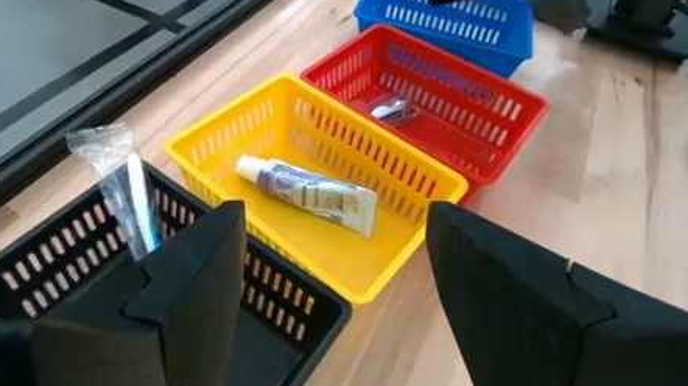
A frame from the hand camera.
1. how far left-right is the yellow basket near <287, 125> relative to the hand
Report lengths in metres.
0.016 left
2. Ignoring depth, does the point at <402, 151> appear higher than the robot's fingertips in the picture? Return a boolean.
True
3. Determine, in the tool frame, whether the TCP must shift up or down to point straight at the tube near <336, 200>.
down
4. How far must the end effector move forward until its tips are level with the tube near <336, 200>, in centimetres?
19.7
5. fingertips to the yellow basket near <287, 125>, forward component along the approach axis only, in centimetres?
26.3
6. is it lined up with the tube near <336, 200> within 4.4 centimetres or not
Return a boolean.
False
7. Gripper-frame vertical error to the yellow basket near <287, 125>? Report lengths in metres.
0.064 down
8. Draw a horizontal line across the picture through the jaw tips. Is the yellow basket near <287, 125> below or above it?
Above
